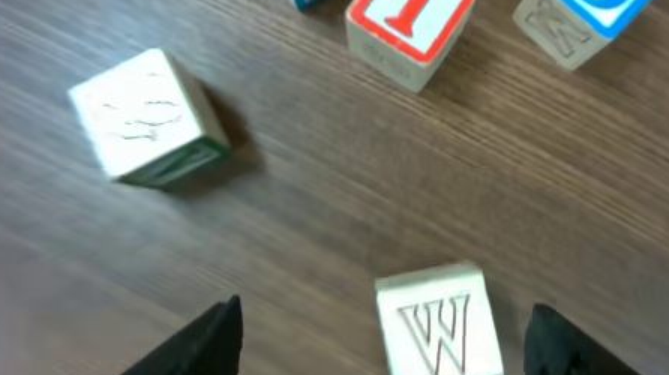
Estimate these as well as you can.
- If the robot clears objects from left to right in the image, which does it pick first, the small wooden cube @ (150, 122) or the red-faced cube @ (410, 8)?
a: the red-faced cube
b: the small wooden cube
- b
- To slide the small wooden cube @ (150, 122) away from the red-faced cube @ (410, 8), which way should I push it, left or right, from the camera's view?
a: right
b: left
- b
- Sweeping your gaze down the frame from its upper edge, which would you notice first, the red-faced cube @ (410, 8) or the small wooden cube @ (150, 122)?
a: the red-faced cube
b: the small wooden cube
- a
